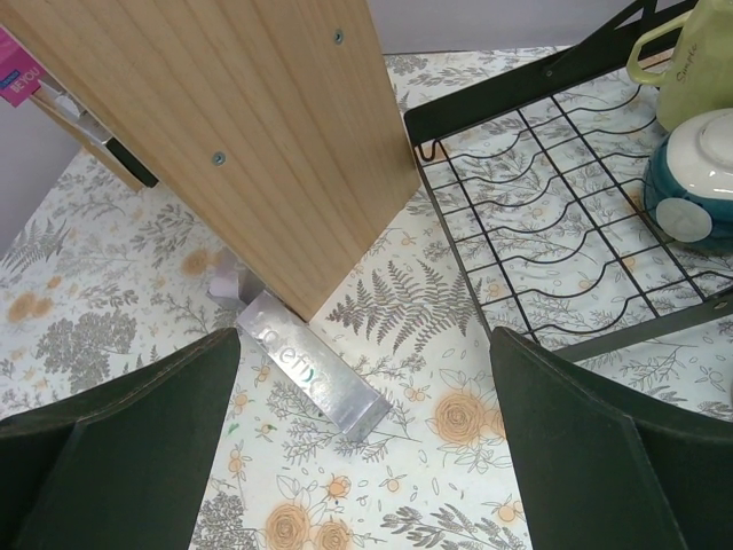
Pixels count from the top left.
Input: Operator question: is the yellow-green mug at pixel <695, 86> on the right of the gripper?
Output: Yes
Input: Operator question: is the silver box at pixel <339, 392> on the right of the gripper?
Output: No
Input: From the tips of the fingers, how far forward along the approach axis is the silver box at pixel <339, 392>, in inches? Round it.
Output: 3 in
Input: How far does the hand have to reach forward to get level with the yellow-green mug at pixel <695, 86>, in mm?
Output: 280 mm
